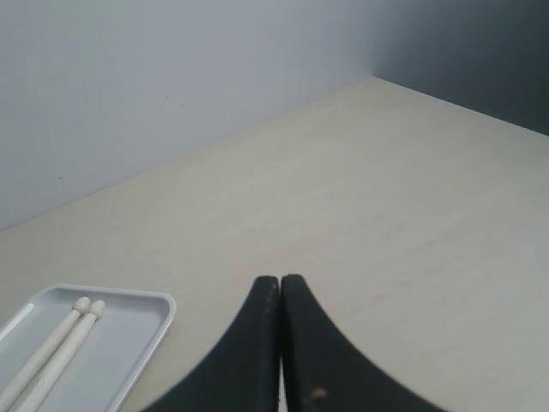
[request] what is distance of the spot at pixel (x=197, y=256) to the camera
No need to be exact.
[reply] Approx. 466 mm.
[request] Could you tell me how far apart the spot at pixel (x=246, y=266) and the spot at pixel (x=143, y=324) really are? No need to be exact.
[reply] Approx. 110 mm.
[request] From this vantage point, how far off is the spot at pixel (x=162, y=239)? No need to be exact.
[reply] Approx. 510 mm.
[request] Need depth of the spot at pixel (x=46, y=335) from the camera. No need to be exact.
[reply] Approx. 415 mm.
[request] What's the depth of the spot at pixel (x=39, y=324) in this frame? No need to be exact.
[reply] Approx. 433 mm.
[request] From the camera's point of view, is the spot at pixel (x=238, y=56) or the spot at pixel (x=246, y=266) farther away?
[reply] The spot at pixel (x=238, y=56).
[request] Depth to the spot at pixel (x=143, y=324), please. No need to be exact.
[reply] Approx. 399 mm.
